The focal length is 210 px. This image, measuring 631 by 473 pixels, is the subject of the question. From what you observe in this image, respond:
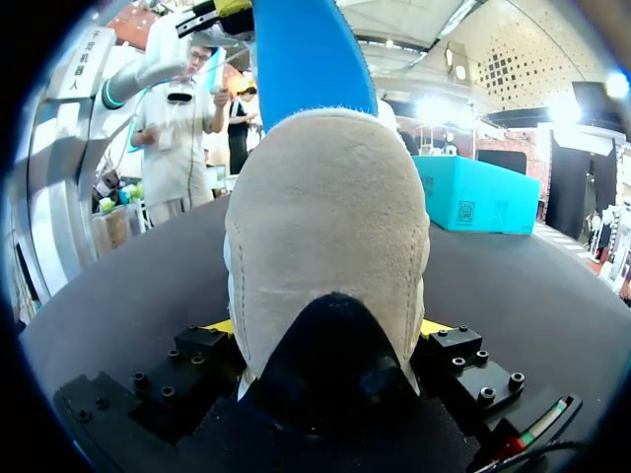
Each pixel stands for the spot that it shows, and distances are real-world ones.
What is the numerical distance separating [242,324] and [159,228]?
0.478 meters

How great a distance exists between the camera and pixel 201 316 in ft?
0.453

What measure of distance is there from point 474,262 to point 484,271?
0.025 m

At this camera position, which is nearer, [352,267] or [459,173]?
[352,267]

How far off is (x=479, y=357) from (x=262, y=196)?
0.321ft

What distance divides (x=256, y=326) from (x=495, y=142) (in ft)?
21.986

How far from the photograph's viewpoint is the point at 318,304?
0.057m

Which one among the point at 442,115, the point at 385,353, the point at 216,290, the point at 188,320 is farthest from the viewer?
the point at 442,115

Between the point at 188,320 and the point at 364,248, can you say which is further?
the point at 188,320

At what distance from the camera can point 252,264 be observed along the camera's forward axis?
0.061 meters

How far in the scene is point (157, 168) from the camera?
2.067 feet

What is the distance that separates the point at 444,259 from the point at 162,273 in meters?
0.355

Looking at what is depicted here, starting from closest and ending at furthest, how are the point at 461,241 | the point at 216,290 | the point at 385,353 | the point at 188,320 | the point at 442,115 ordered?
the point at 385,353 < the point at 188,320 < the point at 216,290 < the point at 461,241 < the point at 442,115

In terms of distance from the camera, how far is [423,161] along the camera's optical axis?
429 mm

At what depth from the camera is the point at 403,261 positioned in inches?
2.44

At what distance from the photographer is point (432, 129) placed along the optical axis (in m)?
4.615

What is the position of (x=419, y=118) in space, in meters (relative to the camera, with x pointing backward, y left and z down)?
(-4.659, -2.519, -3.457)

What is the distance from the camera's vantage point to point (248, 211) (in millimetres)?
61

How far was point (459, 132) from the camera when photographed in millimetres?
4333

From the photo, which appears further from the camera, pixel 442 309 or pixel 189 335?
pixel 442 309

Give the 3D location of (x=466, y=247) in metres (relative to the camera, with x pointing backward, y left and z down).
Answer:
(-0.270, -0.212, 0.008)

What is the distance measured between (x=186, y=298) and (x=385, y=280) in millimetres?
184

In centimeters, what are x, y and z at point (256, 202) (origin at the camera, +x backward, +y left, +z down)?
(-6.1, 2.2, -1.2)
